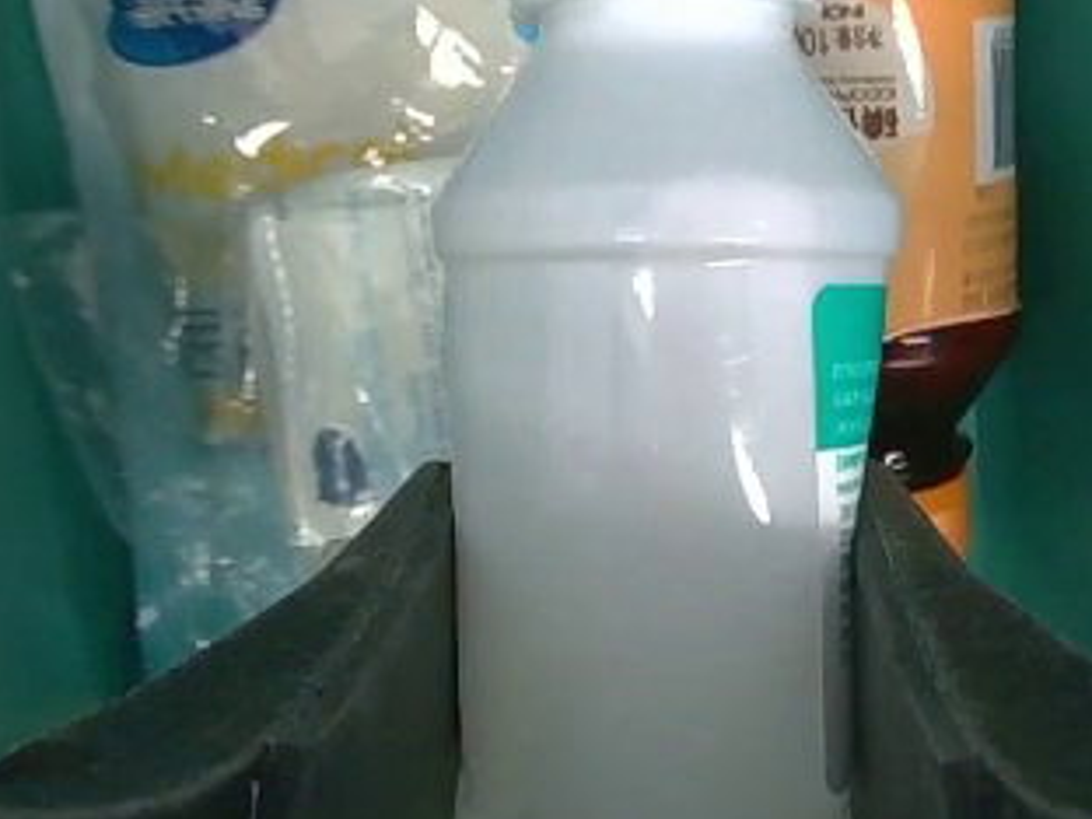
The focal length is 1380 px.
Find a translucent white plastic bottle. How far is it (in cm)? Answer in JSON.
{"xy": [670, 225], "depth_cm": 11.6}
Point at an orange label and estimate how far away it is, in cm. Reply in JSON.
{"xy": [911, 61], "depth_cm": 18.5}
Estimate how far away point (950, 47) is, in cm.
18.6
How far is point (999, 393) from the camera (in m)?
0.24
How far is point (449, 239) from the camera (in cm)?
12.8
